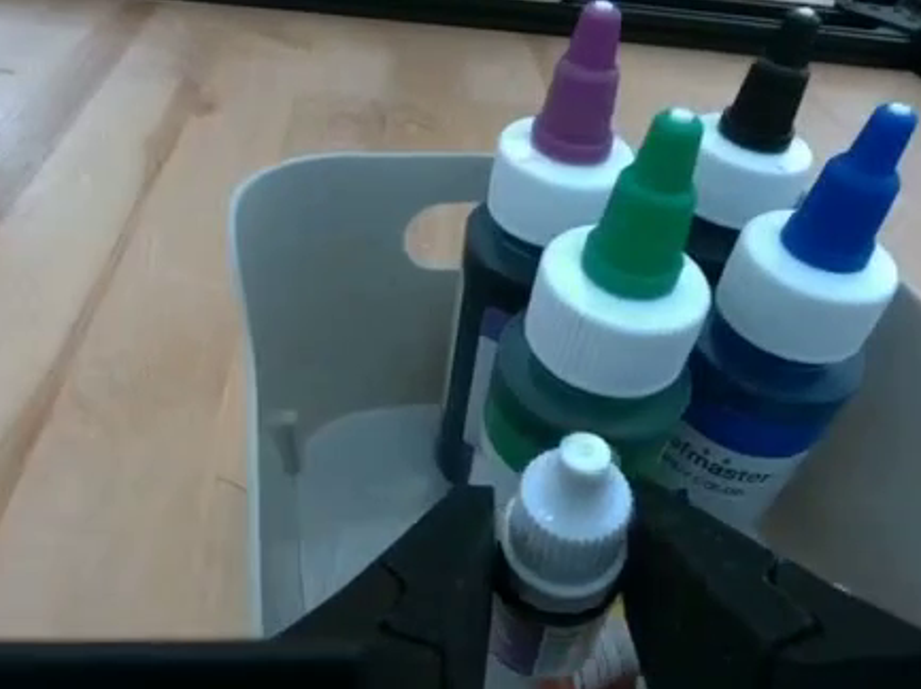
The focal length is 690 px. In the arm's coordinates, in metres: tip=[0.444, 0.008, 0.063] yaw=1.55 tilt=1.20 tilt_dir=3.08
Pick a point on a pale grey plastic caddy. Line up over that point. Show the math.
Pale grey plastic caddy: at (315, 273)
Where the gripper would land: (505, 681)
Gap right in the image ~ -0.052 m
Gap up in the image ~ 0.072 m
Image right, in the arm's axes = (cos(yaw), sin(yaw)) = (cos(1.55), sin(1.55)) = (0.021, 1.000)
Image up, in the arm's axes = (-sin(yaw), cos(yaw)) = (-1.000, 0.021)
Move = gap right * image right + gap up * image up = -0.052 * (0.021, 1.000) + 0.072 * (-1.000, 0.021) = (-0.073, -0.050) m
Target = tip + move = (0.444, 0.008) + (-0.073, -0.050) = (0.371, -0.042) m
Distance to move = sqrt((-0.073)**2 + (-0.050)**2) = 0.088 m
Lined up before moving (within 0.02 m)? 0.088 >= 0.02, so no
